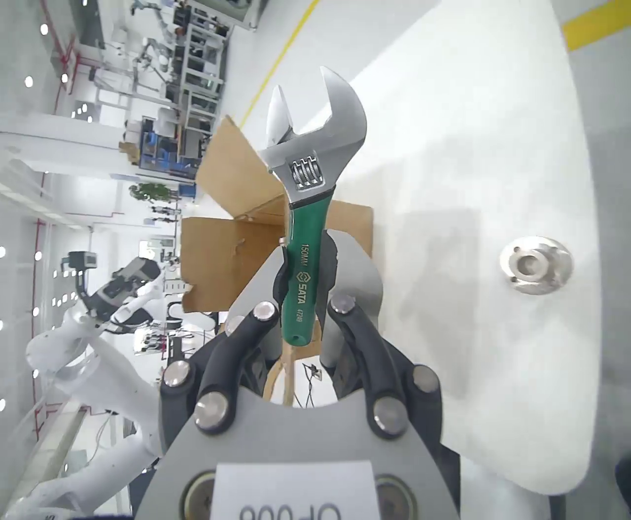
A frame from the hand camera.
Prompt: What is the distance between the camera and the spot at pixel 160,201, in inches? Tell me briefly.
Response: Roughly 240.2 in.

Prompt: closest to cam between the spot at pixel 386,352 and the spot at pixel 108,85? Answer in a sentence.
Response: The spot at pixel 386,352 is the nearer one.

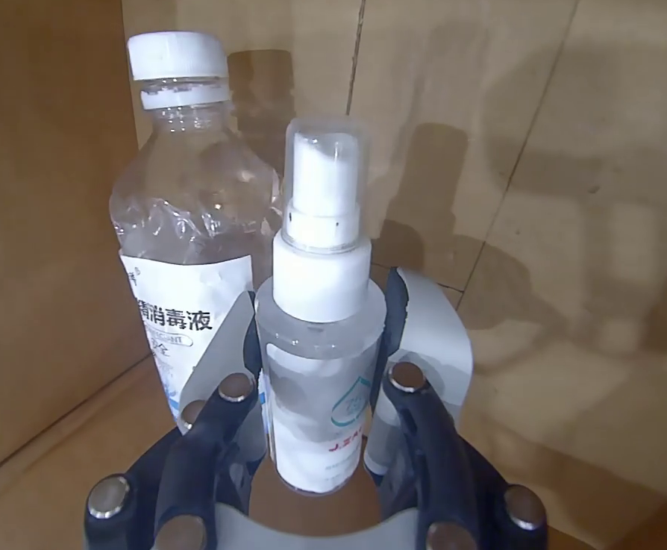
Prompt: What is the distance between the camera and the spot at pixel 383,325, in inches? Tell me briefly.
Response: Roughly 3.8 in.

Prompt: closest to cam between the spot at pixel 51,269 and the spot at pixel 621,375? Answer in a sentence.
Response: The spot at pixel 621,375 is the nearer one.

